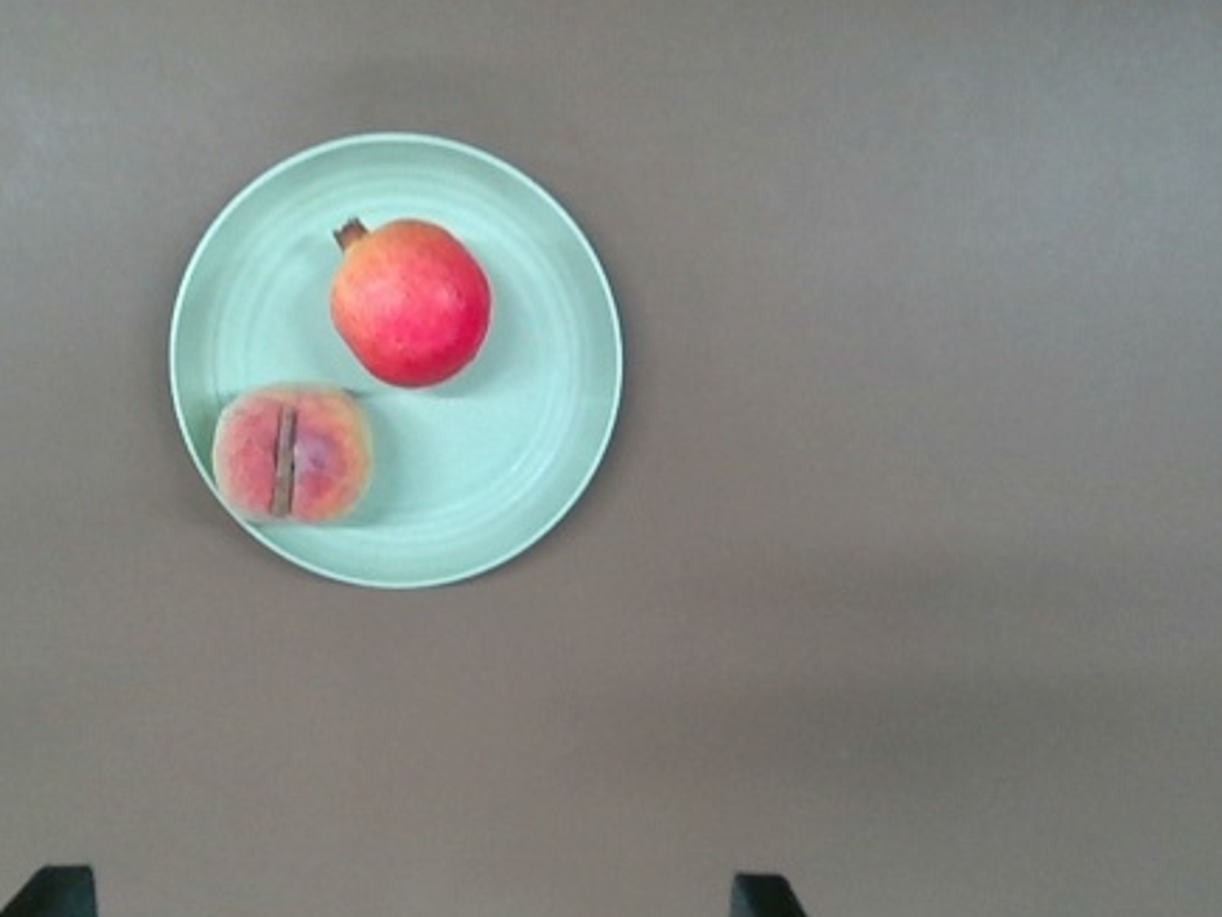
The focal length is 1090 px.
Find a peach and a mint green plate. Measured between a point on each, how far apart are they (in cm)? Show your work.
Peach: at (292, 444), depth: about 50.7 cm
Mint green plate: at (491, 455), depth: about 56.8 cm
Difference in the image plane: about 9.3 cm
Depth difference = 56.8 - 50.7 = 6.1 cm
Straight-line distance = sqrt(difference in the image plane^2 + depth difference^2) = sqrt(9.3^2 + 6.1^2) = 11.1 cm
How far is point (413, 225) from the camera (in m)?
0.52
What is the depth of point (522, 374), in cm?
56.0
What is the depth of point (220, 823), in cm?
60.4
